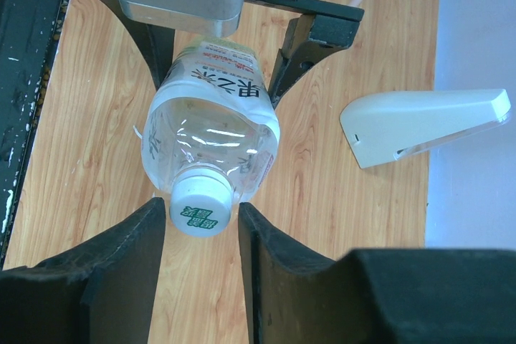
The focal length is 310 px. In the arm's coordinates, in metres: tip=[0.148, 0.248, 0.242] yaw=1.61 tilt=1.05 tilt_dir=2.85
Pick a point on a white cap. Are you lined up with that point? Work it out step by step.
White cap: pixel (201, 193)
Where the gripper would land if lowered vertically: (200, 207)
Gap right in the image ≈ -0.003 m
Gap up in the image ≈ 0.007 m
Image right, in the arm's axes = (cos(yaw), sin(yaw)) = (cos(1.61), sin(1.61)) = (-0.039, 0.999)
Image up, in the arm's axes = (-sin(yaw), cos(yaw)) = (-0.999, -0.039)
Move = gap right * image right + gap up * image up = -0.003 * (-0.039, 0.999) + 0.007 * (-0.999, -0.039) = (-0.007, -0.003) m
Target = tip + move = (0.148, 0.248) + (-0.007, -0.003) = (0.141, 0.245) m
Length of the move = sqrt((-0.007)^2 + (-0.003)^2) = 0.008 m
Lined up (within 0.02 m)? 0.008 < 0.02, so yes
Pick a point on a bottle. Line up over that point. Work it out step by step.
Bottle: pixel (210, 137)
Where the gripper would land if lowered vertically: (200, 207)
Gap right in the image ≈ 0.014 m
Gap up in the image ≈ 0.038 m
Image right, in the arm's axes = (cos(yaw), sin(yaw)) = (cos(1.61), sin(1.61)) = (-0.039, 0.999)
Image up, in the arm's axes = (-sin(yaw), cos(yaw)) = (-0.999, -0.039)
Move = gap right * image right + gap up * image up = 0.014 * (-0.039, 0.999) + 0.038 * (-0.999, -0.039) = (-0.039, 0.013) m
Target = tip + move = (0.148, 0.248) + (-0.039, 0.013) = (0.109, 0.261) m
Length of the move = sqrt((-0.039)^2 + 0.013^2) = 0.041 m
Lined up before the move (within 0.02 m)? 0.041 >= 0.02, so no
